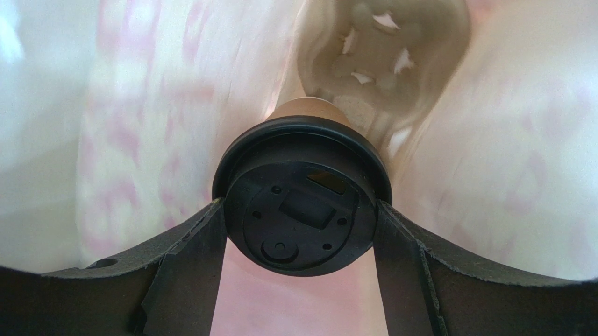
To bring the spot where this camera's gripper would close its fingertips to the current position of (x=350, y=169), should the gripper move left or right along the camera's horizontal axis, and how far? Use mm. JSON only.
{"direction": "right", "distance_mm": 20}

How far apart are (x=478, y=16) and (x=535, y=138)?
0.333 feet

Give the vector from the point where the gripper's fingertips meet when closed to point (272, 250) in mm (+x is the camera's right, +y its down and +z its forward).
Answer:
(-15, 21, 2)

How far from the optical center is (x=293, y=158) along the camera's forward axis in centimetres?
12.3

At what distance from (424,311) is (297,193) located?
6.9cm

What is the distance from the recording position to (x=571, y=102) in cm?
20.8

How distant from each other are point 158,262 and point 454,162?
0.819 ft

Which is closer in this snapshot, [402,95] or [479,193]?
[402,95]

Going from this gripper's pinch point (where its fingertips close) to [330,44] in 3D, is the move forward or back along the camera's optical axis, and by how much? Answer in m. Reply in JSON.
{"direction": "forward", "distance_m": 0.051}

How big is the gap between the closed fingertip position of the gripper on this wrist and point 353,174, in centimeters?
3.6

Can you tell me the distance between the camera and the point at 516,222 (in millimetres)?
245

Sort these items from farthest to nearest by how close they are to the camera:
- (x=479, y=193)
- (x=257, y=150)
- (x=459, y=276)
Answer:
(x=479, y=193), (x=257, y=150), (x=459, y=276)

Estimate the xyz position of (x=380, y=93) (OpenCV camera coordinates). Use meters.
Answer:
(0.055, -0.055, 0.215)

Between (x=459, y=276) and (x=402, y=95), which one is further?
(x=402, y=95)

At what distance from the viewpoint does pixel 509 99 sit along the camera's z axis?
8.92 inches

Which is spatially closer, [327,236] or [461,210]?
[327,236]

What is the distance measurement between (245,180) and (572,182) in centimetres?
23.8

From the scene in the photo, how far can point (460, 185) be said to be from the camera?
26.1 centimetres

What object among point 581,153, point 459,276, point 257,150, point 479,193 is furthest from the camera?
point 479,193

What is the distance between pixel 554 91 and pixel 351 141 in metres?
0.182

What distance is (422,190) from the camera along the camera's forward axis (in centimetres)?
28.0

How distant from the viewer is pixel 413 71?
0.679 feet

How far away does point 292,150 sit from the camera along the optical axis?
0.415ft

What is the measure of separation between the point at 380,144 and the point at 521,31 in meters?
0.126

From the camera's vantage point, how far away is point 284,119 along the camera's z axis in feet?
0.439

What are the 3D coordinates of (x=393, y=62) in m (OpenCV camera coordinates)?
(0.061, -0.073, 0.204)

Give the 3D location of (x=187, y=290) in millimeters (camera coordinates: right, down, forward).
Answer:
(-36, 37, 93)
